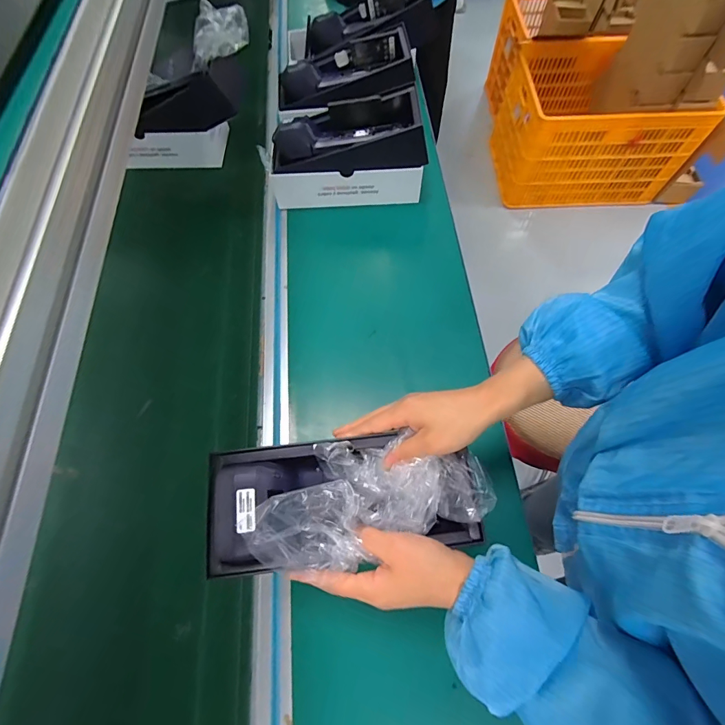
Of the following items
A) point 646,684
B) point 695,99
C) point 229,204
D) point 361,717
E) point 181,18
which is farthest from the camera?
point 695,99

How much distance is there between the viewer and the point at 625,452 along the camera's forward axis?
288mm

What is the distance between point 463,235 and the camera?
164.6cm

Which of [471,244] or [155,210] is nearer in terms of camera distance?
[155,210]

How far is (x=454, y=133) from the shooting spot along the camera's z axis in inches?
68.28

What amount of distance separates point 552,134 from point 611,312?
131.9 centimetres

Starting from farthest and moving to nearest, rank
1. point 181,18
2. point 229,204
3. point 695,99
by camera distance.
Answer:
1. point 695,99
2. point 181,18
3. point 229,204

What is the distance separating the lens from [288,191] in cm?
67.6

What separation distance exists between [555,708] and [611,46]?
207.0cm

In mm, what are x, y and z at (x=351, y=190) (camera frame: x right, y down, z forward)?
(-20, -304, 679)

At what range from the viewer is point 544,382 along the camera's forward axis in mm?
347

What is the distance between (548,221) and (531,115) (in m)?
0.445

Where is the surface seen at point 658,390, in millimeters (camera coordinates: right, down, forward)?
(198, 19, 258)

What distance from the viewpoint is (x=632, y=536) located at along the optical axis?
0.249 metres

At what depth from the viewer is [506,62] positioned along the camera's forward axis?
167.2 cm

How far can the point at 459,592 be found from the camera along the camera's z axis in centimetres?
31.0

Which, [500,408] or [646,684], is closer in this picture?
[646,684]

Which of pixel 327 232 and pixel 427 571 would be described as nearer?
pixel 427 571

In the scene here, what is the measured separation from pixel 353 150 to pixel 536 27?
6.135 ft

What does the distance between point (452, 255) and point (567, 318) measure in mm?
493

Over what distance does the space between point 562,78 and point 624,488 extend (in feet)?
6.349

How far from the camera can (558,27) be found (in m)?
1.598

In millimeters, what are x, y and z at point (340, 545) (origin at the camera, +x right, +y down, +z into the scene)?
(-20, 165, 348)
